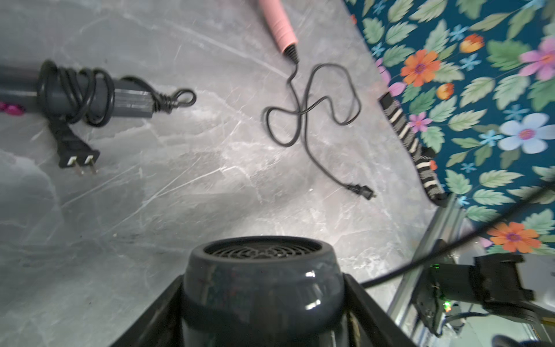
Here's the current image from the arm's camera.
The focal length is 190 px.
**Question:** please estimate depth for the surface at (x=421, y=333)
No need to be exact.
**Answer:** 33 cm

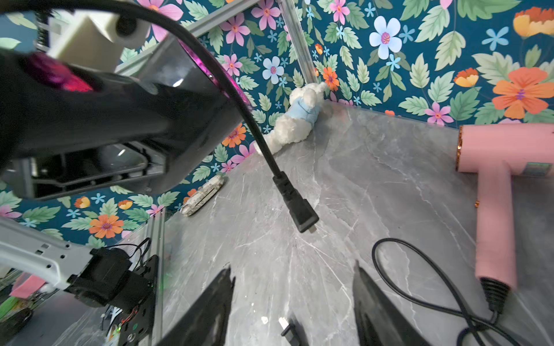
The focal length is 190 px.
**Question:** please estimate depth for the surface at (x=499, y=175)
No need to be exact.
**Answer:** 28 cm

